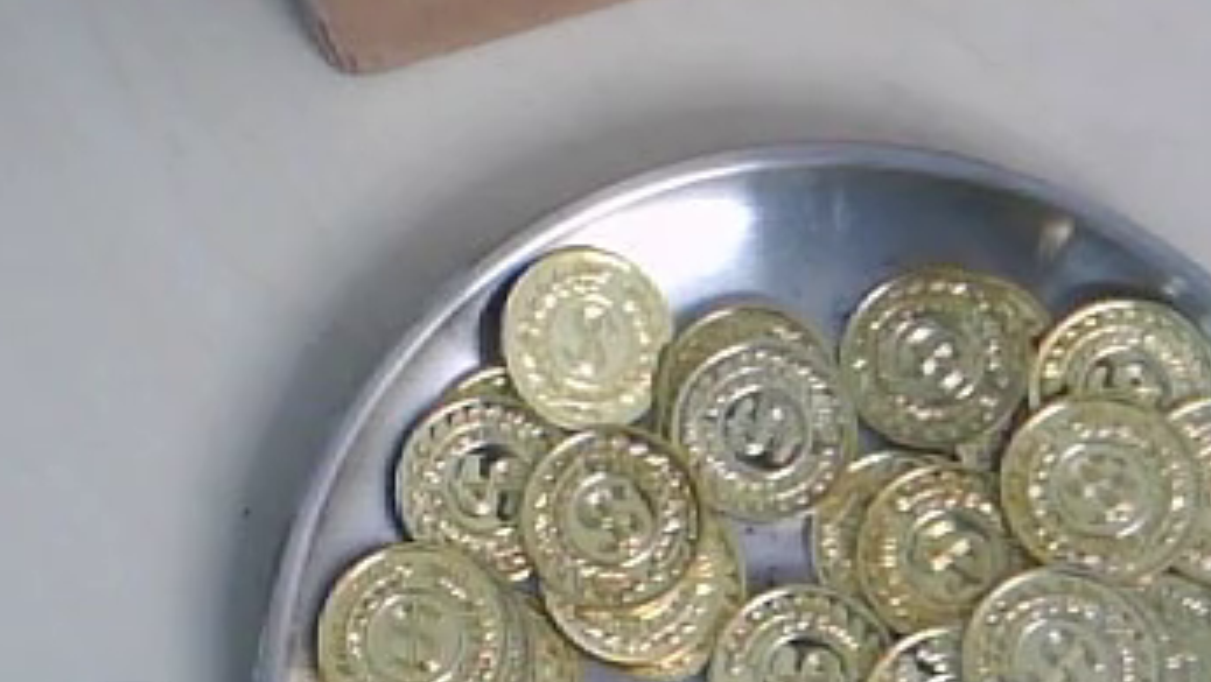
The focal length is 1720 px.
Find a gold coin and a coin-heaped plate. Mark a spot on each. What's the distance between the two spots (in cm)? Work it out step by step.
Gold coin: pixel (582, 316), depth ≈ 32.3 cm
Coin-heaped plate: pixel (803, 225), depth ≈ 32.8 cm
Offset across the image ≈ 4.5 cm
Depth offset = 32.8 - 32.3 = 0.5 cm
Total distance = √(offset across the image² + depth offset²) = √(4.5² + 0.5²) = 4.5 cm
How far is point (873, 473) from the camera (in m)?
0.321
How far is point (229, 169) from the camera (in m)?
0.344
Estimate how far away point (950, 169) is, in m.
0.321
